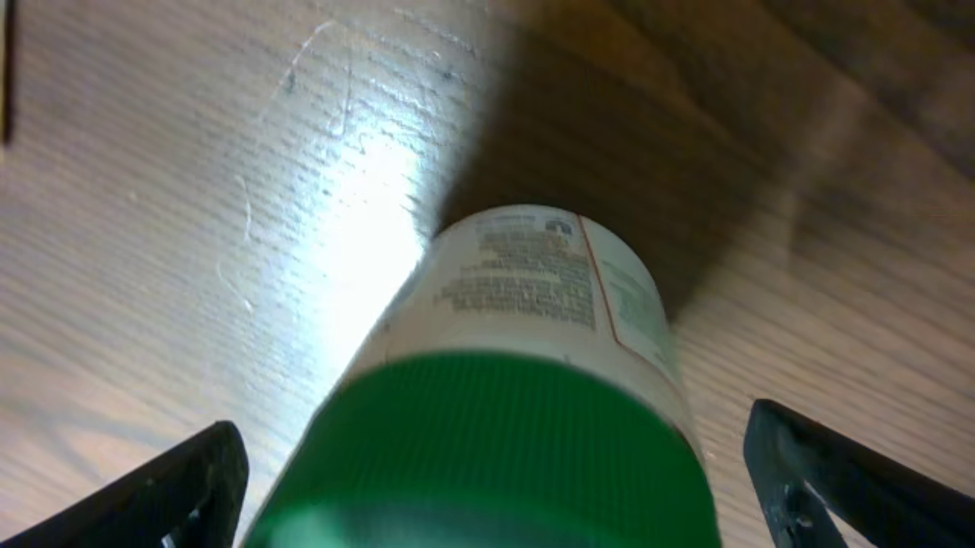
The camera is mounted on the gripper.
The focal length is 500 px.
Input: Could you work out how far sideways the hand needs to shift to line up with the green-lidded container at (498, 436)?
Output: 0.002 m to the right.
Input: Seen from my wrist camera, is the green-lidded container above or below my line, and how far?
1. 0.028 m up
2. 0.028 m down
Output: 1. 0.028 m up
